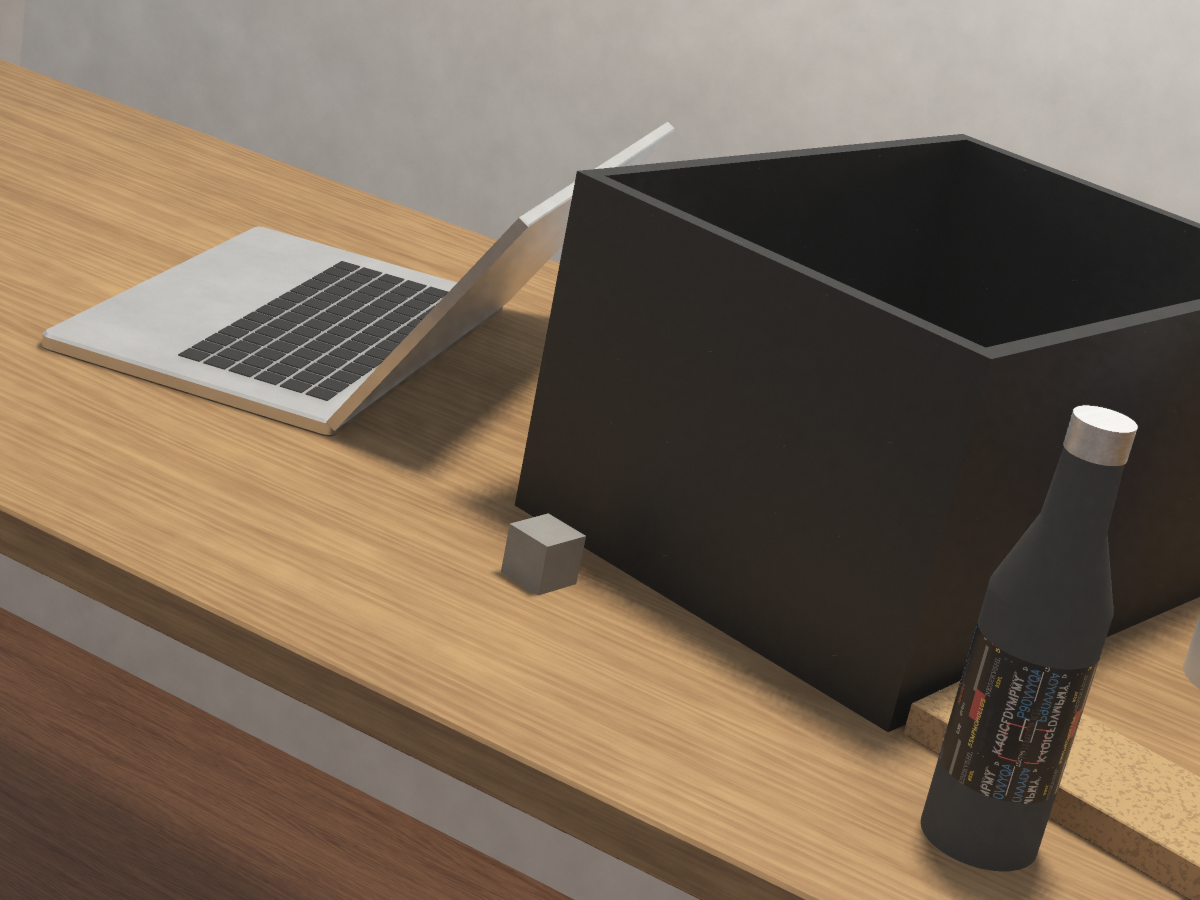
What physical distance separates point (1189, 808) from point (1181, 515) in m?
0.274

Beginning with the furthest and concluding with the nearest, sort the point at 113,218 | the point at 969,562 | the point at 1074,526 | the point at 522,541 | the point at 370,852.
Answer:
the point at 370,852
the point at 113,218
the point at 522,541
the point at 969,562
the point at 1074,526

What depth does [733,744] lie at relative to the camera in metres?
1.086

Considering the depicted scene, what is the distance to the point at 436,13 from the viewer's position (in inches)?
86.28

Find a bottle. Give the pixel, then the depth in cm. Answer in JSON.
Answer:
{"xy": [1032, 661], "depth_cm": 97.6}

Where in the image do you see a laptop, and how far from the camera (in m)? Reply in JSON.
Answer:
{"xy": [309, 317], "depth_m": 1.508}

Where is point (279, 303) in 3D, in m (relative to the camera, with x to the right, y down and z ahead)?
(-0.234, -0.107, 1.520)

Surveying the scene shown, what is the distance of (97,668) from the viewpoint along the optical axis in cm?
267.5

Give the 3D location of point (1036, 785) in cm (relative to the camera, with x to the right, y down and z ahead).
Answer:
(21.1, 16.2, 100.3)

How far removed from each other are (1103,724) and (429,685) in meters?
0.390

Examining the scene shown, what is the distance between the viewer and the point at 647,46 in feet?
6.816

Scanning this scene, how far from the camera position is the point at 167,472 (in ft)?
4.128

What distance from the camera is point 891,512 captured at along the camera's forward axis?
3.617 feet

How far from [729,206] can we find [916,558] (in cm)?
32.1

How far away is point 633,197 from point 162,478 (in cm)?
33.0

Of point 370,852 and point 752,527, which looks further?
point 370,852

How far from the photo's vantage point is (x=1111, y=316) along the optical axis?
143.1 cm

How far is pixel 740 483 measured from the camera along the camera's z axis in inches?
46.17

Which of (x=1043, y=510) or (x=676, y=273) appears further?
(x=676, y=273)
